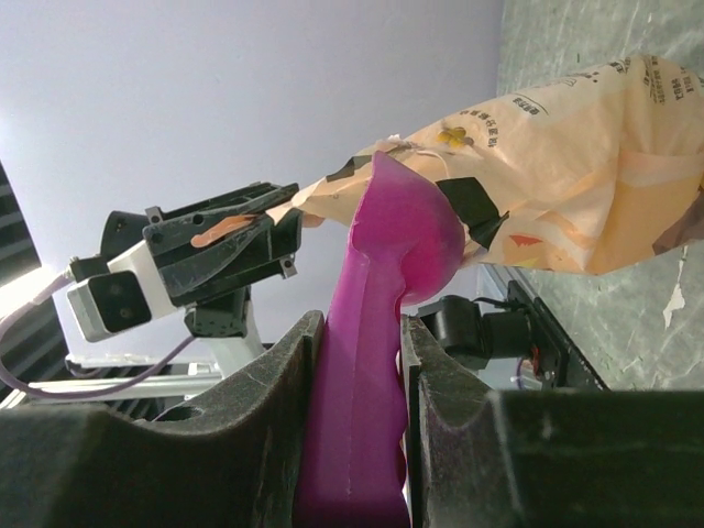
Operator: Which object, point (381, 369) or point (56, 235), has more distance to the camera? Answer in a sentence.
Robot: The more distant is point (56, 235).
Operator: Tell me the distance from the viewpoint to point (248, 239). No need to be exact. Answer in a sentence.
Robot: Point (248, 239) sits about 13 inches away.
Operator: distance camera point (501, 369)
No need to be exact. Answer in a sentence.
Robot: It's roughly 28 inches from the lens.
